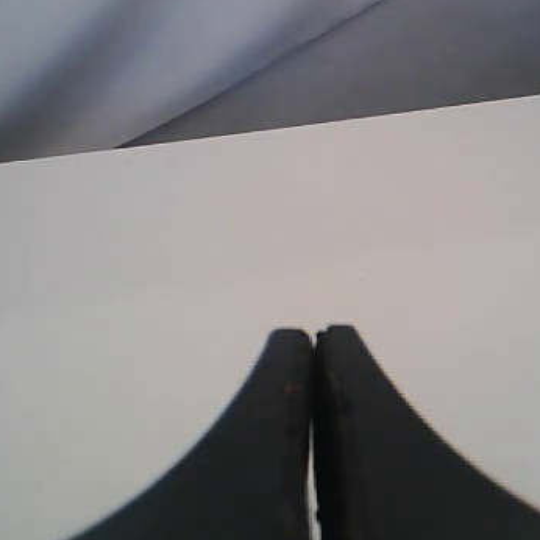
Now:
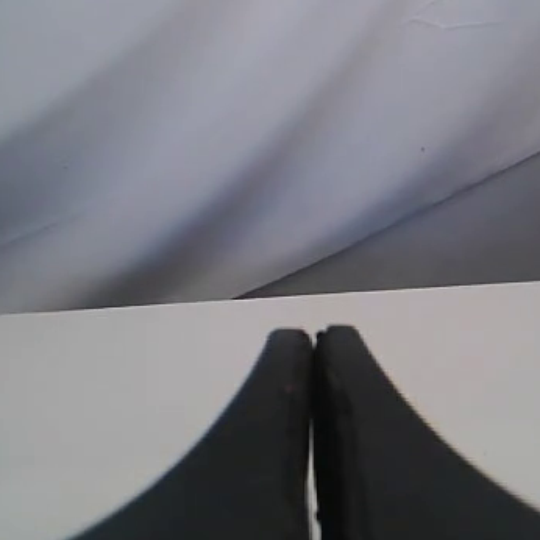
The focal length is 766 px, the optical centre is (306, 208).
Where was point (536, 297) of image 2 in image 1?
[410, 126]
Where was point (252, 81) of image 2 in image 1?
out of view
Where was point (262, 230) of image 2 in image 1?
[132, 77]
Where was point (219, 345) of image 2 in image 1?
[88, 196]
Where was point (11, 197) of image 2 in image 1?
out of view
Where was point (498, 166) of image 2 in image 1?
out of view
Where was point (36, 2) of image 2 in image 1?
out of view
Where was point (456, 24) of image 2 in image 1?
out of view
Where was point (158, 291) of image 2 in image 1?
[25, 148]
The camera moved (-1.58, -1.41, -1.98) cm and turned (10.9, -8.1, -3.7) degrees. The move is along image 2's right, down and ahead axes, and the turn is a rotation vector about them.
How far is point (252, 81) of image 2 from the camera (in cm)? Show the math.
Same point in image 1: out of view, so can't triangulate
Depth ≈ 94.7 cm
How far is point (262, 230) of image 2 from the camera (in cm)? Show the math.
Same point in image 1: (132, 77)
Lens distortion: small
Corrected for the turn = (132, 77) rotated by (-10.9, 8.1, 3.7) degrees = (249, 218)
Shift in x = 249 − 262 = -13 px
Pixels from centre = 249 − 306 = -57 px
Depth = (focal length × move right − pixels from centre × move ahead) / shift = (766 × (-1.58) − (-57) × (-1.98)) / (-13) = (-1210.28 − 112.86) / (-13) = -1323.14 / (-13) = 101.8 cm
